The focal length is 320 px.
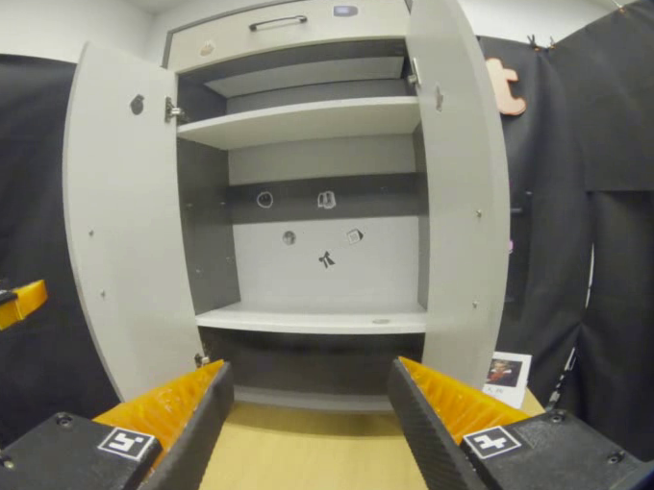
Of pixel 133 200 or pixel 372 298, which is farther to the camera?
pixel 372 298

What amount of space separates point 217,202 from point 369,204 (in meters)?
0.40

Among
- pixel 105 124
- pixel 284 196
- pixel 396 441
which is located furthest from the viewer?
pixel 284 196

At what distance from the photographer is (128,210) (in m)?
0.41

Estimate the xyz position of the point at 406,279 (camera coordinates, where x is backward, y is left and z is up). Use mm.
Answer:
(-816, -216, -104)

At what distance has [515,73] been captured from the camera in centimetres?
87.5

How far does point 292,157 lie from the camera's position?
0.80 m

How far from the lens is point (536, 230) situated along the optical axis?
95.9 centimetres

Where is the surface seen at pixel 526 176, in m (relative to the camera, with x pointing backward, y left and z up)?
(-0.938, -0.735, 0.284)

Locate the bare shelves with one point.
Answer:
(313, 316)

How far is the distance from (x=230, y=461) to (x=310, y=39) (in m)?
1.02

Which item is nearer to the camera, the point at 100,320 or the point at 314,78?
the point at 100,320

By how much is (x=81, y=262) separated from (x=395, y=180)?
0.71 metres

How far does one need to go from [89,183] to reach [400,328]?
0.58 meters

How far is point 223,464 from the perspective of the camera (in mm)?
511

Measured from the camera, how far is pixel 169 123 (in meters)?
0.50

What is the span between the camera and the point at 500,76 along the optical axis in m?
0.89

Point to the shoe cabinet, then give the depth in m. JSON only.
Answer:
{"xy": [303, 184], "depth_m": 0.816}

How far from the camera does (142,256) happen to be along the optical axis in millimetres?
448
